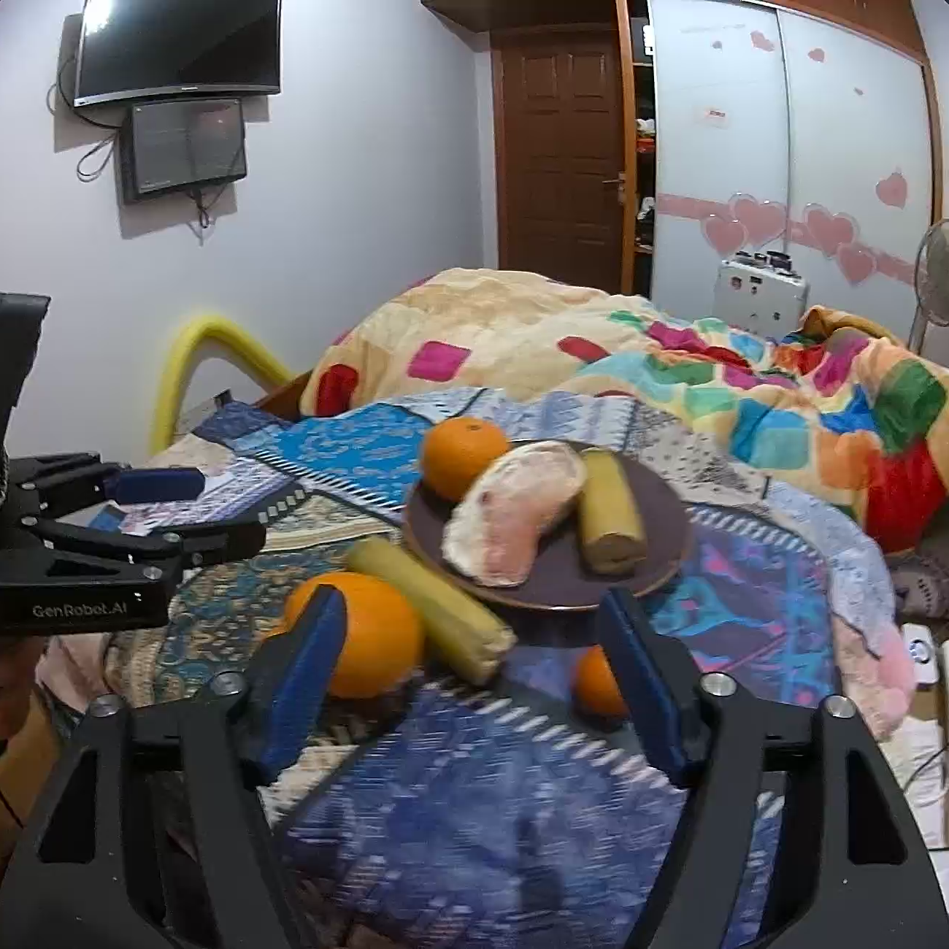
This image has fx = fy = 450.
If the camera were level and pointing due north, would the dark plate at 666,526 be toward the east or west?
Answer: east
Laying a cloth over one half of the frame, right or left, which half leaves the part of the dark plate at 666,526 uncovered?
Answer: left
